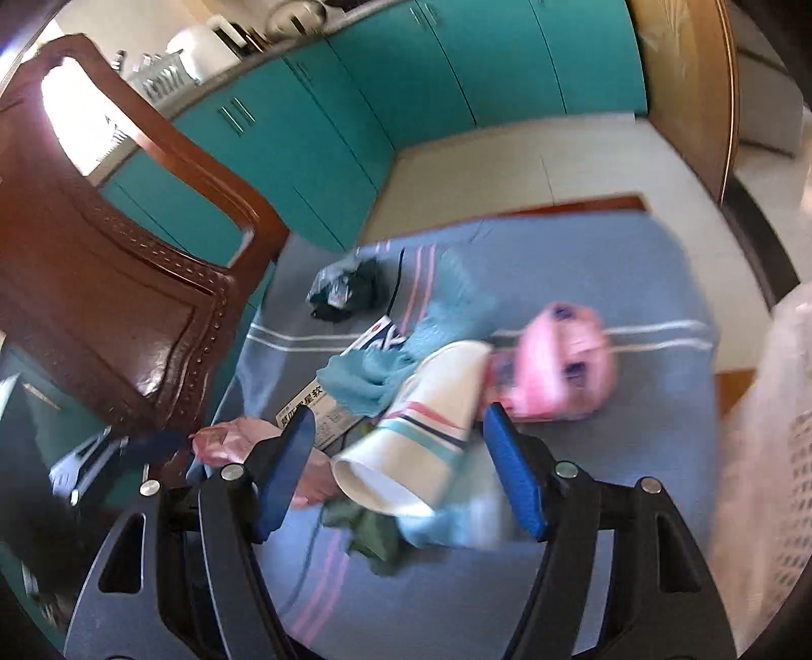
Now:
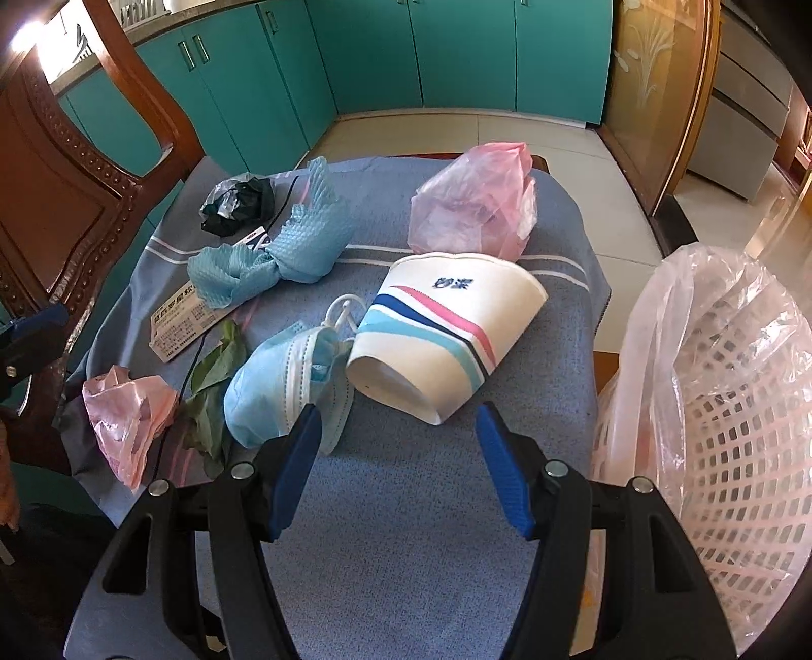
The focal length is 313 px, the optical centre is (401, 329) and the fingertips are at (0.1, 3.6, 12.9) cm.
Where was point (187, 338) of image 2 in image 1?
[324, 440]
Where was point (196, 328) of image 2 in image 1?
[334, 431]
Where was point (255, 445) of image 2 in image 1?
[428, 546]
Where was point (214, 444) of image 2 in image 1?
[387, 552]
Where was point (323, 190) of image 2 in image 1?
[462, 288]
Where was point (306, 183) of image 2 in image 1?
[416, 258]
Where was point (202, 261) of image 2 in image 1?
[336, 372]
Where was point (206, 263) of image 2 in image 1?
[341, 374]
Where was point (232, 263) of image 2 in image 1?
[368, 368]
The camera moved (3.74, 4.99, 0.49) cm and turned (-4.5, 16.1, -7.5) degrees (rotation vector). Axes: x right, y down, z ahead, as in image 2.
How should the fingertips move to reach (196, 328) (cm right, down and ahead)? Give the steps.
In image 1: (334, 431)
Lens distortion: too large to triangulate
Depth by eye ≈ 20.5 cm
Right of the camera ≈ -15.9 cm
Down from the camera ≈ 0.0 cm
From the fingertips = (right, down, depth) - fingertips = (-15.9, 0.0, 20.5) - (0.1, 3.6, 12.9) = (-16.0, -3.6, 7.6) cm
If I closed now, would that point be between the fingertips? no
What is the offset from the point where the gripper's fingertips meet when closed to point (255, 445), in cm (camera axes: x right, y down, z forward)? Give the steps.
In image 1: (428, 546)
Lens distortion: too large to triangulate
Depth by eye ≈ 14.9 cm
Right of the camera ≈ -8.0 cm
Down from the camera ≈ 6.4 cm
From the fingertips = (right, down, depth) - fingertips = (-8.0, 6.4, 14.9) - (0.1, 3.6, 12.9) = (-8.1, 2.8, 2.0) cm
If I closed now, would that point be between the fingertips? no
